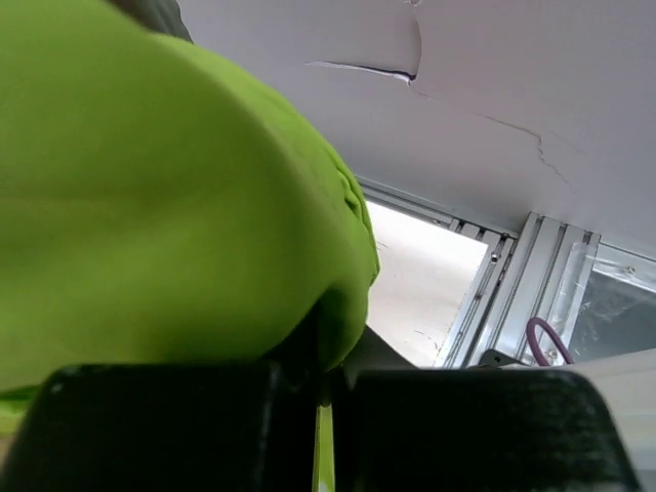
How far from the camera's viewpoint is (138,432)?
0.031 metres

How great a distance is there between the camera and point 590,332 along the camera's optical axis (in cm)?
43.9

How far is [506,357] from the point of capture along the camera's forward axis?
426 mm

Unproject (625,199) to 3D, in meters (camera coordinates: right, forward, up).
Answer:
(0.338, 0.443, 0.055)

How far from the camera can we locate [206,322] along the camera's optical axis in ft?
0.223

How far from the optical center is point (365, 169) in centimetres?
64.8

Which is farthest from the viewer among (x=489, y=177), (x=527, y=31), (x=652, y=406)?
(x=489, y=177)

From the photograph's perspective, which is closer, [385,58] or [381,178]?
[385,58]

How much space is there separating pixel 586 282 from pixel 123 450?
54.6 cm

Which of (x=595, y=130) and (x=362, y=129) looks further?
(x=362, y=129)

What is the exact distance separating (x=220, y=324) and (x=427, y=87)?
48.1cm

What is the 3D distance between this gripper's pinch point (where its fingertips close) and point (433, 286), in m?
0.378

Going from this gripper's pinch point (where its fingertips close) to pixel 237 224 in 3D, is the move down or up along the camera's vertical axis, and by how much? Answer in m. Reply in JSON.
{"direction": "up", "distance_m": 0.022}

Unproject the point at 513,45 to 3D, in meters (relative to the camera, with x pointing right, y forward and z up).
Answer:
(0.184, 0.389, 0.200)

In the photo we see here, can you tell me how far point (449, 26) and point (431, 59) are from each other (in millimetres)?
45

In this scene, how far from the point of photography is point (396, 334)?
473mm

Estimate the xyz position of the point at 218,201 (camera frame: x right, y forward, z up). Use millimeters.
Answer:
(-18, 67, 8)

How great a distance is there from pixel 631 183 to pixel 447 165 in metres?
0.211

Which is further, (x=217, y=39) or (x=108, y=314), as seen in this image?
(x=217, y=39)

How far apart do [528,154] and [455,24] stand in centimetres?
17.2

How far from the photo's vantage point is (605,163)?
425 mm

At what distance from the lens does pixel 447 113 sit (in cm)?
49.0

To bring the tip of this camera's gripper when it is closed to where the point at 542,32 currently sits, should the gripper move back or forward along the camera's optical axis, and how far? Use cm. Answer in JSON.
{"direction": "forward", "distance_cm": 21.5}

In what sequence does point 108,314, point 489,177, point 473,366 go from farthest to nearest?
point 489,177 > point 473,366 > point 108,314

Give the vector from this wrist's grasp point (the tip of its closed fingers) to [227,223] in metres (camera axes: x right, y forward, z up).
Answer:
(-0.015, -0.082, 0.022)

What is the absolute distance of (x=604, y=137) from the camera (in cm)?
40.5

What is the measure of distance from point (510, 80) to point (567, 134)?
8.6cm
